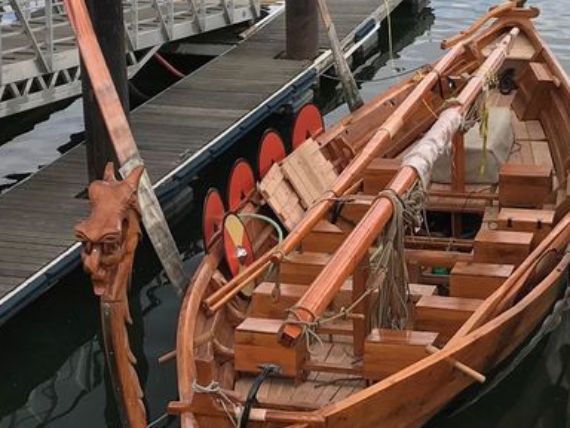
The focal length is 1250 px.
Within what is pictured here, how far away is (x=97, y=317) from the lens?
15486 millimetres

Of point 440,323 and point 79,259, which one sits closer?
point 440,323

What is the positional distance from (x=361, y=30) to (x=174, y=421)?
12.5 m

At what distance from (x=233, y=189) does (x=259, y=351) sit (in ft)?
14.4

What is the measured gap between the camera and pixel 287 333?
374 inches

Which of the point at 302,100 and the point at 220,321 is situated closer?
the point at 220,321

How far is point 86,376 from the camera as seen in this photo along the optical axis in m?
14.4

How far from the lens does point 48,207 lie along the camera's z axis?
16.0 m

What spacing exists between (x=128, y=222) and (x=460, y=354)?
13.8ft

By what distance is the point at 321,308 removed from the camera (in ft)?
30.8

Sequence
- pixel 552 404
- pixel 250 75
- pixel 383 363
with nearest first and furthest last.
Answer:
pixel 383 363 < pixel 552 404 < pixel 250 75

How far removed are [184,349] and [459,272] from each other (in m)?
3.25

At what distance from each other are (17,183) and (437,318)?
8.75 metres

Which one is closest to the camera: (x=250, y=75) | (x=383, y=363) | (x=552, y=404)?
(x=383, y=363)

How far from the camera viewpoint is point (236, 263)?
12.6 meters

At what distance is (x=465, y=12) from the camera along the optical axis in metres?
29.2

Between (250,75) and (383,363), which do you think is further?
(250,75)

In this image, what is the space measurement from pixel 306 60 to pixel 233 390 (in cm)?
1158

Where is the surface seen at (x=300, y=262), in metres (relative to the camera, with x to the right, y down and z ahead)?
(0.16, 0.49, 12.82)

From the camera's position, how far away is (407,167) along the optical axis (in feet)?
37.3

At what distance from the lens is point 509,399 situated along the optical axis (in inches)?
527

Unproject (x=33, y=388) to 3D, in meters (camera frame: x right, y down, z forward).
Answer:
(-2.84, 1.97, 14.07)

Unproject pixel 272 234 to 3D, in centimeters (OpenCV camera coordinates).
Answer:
(-13, 21, 1304)
